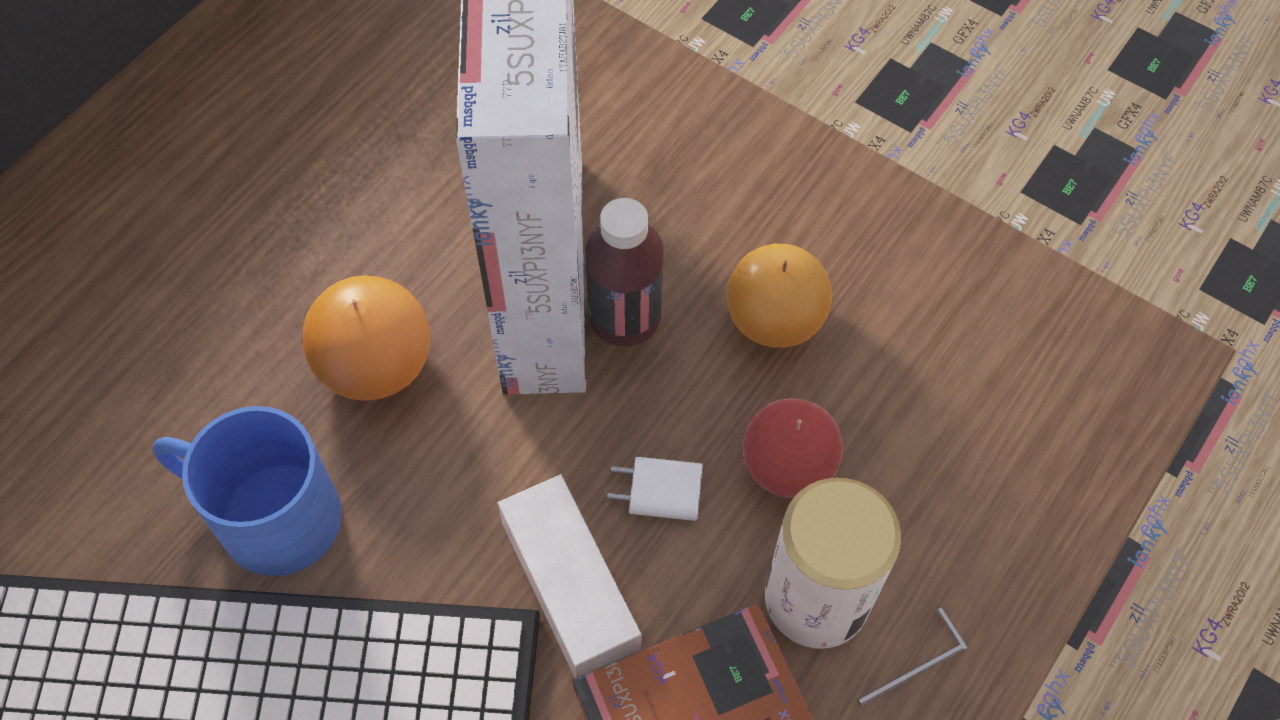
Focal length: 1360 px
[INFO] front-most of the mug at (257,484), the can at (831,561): the can
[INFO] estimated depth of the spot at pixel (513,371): 90.2 centimetres
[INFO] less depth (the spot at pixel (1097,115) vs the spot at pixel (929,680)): the spot at pixel (929,680)
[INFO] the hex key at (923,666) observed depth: 84.1 centimetres
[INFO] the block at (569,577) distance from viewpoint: 83.1 centimetres
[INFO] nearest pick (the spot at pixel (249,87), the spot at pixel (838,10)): the spot at pixel (249,87)
